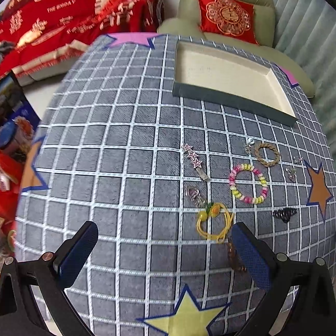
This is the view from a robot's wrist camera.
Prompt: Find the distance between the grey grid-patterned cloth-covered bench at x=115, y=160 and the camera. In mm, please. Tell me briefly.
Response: Maybe 217 millimeters.

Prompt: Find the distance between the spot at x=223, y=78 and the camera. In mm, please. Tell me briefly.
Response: Maybe 310 millimeters.

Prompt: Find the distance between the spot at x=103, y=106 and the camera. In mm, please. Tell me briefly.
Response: Maybe 249 millimeters.

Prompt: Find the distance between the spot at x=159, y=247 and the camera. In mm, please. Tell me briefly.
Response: Maybe 181 millimeters.

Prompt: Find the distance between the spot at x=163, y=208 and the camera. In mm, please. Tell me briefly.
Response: Maybe 200 millimeters.

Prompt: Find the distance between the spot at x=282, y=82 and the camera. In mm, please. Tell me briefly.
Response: Maybe 378 millimeters.

